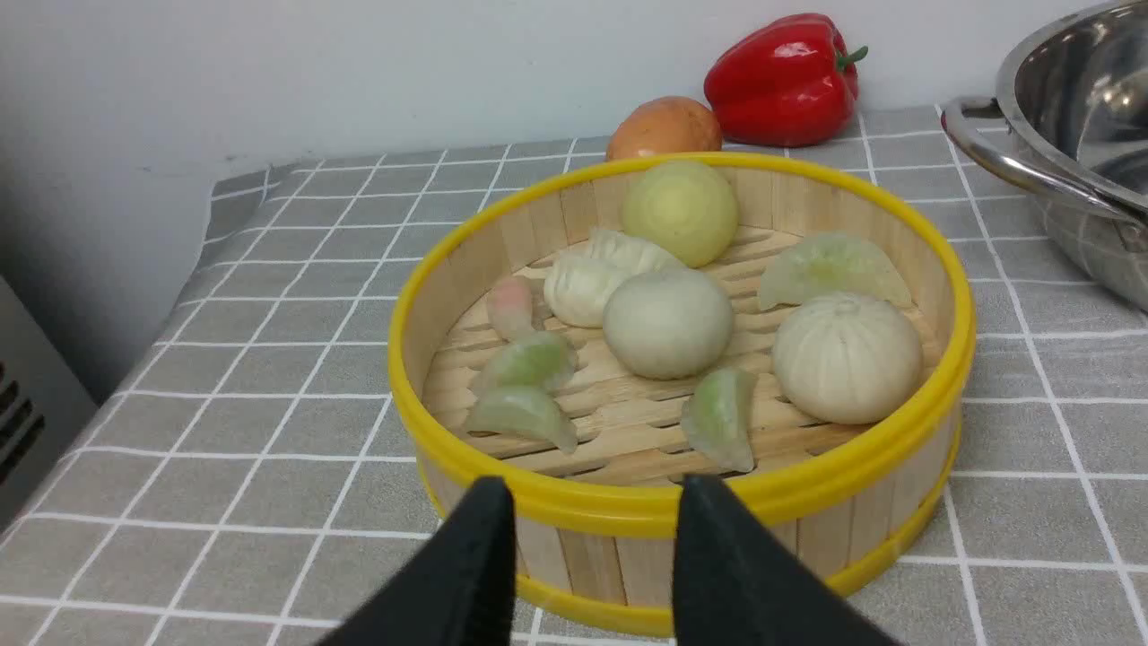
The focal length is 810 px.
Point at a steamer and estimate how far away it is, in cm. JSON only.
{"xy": [897, 502], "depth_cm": 25.5}
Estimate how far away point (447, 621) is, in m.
0.077
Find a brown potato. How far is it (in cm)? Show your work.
Location: (664, 130)
Edge pixels: (615, 131), (717, 121)
Apparent size = sqrt((717 - 615)^2 + (131 - 121)^2) = 102 px
Actual size: about 5.9 cm
Depth = focal length * actual size / apparent size = 810 * 5.9 / 102 = 46.9 cm
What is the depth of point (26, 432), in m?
0.672
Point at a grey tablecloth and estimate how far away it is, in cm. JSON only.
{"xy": [270, 377], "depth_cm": 40.5}
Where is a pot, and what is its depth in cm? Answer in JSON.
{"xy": [1067, 100], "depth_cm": 43.8}
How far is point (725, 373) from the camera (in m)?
0.317
